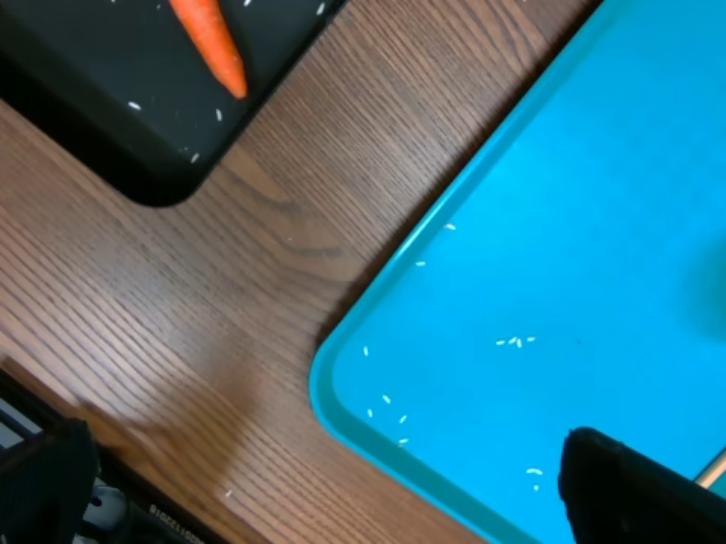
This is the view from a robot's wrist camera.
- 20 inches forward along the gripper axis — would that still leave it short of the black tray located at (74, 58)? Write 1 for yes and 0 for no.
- 0
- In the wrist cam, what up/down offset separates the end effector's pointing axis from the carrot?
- Up: 2.5 inches
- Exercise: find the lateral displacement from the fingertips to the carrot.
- Left: 2.1 inches
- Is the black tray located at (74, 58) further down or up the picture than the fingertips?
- Up
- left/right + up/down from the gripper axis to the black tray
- Left: 5.3 inches; up: 2.4 inches
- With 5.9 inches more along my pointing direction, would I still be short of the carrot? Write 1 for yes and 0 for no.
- 1
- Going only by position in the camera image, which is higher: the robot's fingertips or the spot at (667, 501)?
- The robot's fingertips
